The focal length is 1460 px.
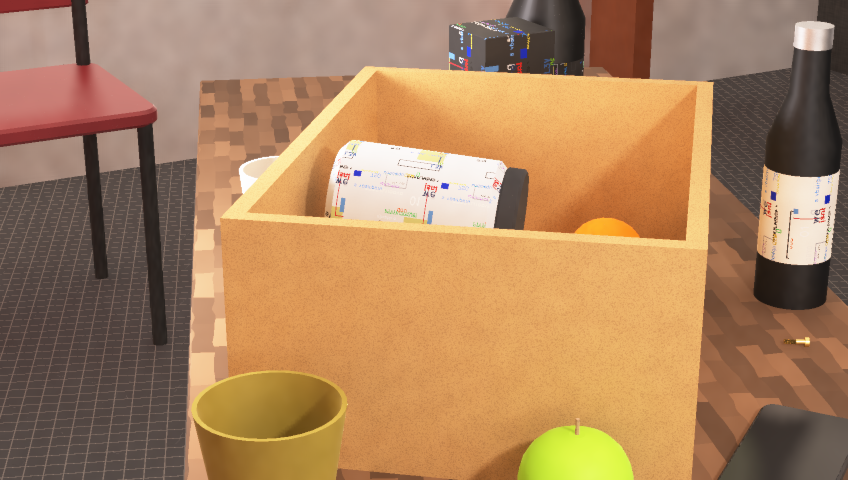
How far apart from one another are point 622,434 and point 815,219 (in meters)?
0.354

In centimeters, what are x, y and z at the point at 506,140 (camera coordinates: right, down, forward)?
(7.1, -8.6, 126.7)

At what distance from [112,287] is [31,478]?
78.7 cm

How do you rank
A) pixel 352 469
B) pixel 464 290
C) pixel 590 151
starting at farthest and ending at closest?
pixel 590 151
pixel 352 469
pixel 464 290

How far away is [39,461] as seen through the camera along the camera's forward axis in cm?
235.5

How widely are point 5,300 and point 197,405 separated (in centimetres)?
223.6

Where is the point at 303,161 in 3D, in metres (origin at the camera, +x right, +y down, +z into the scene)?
(-0.087, -0.056, 1.051)

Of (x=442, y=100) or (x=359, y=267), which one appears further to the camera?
(x=442, y=100)

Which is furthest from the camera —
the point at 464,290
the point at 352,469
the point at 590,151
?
the point at 590,151

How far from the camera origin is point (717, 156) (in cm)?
388.2

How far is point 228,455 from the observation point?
0.827 meters

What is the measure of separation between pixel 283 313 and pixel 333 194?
12.7cm

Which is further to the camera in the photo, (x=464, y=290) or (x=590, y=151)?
(x=590, y=151)

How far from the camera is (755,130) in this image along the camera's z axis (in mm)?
4110

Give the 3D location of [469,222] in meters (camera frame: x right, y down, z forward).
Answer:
(0.031, -0.012, 1.012)

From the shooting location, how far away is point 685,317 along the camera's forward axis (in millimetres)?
878

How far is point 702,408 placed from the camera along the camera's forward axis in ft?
3.414

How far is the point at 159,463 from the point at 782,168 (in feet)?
4.714

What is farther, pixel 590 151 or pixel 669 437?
pixel 590 151

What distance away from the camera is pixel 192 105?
3826 millimetres

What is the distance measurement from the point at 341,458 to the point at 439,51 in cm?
324.6

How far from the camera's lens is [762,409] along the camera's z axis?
3.350ft

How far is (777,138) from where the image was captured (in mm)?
1170
